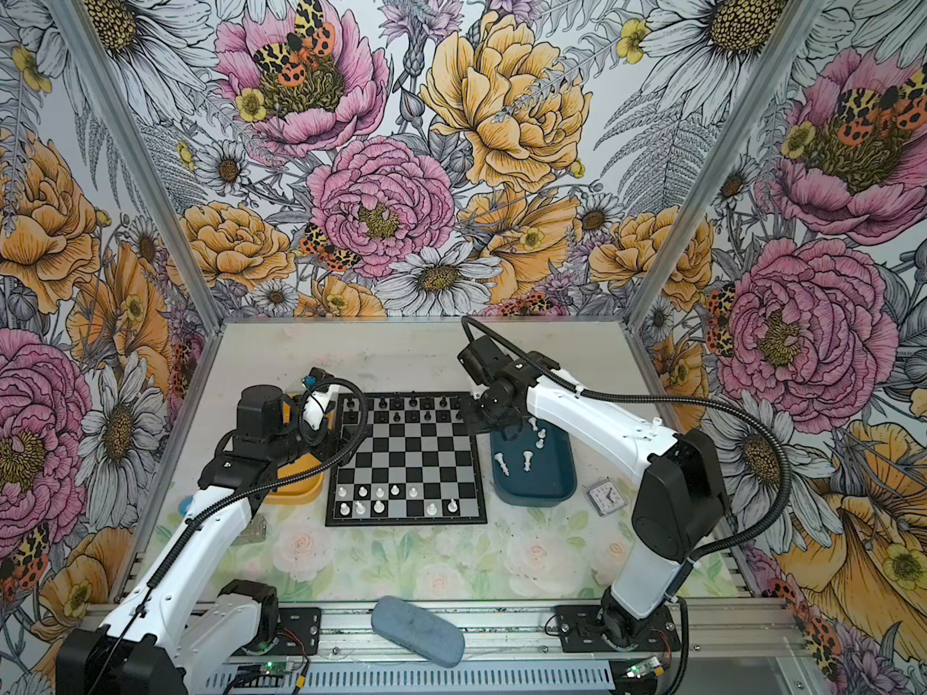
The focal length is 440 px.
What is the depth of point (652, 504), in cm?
48.0
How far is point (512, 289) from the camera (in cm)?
120.7
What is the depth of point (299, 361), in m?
1.147
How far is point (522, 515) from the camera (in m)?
0.888
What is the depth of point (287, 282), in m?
1.178
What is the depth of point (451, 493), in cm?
89.4
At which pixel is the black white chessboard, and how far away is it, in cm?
(418, 463), 94.0 cm
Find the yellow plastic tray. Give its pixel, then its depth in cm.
(303, 492), 85.5 cm
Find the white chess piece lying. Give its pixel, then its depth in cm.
(498, 454), 95.3 cm
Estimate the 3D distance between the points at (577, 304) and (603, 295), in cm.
7.2
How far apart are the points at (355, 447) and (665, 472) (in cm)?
45.5
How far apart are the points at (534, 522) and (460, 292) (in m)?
0.617
